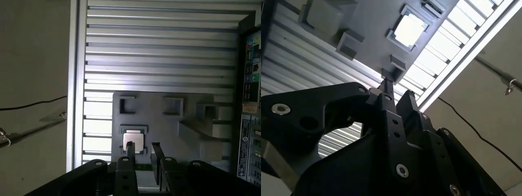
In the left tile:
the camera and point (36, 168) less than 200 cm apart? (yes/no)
Yes.
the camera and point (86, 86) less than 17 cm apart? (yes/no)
No.
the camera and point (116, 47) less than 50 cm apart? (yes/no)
Yes.
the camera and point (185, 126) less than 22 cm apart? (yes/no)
No.
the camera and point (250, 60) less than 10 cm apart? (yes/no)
No.
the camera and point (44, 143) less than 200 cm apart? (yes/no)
Yes.
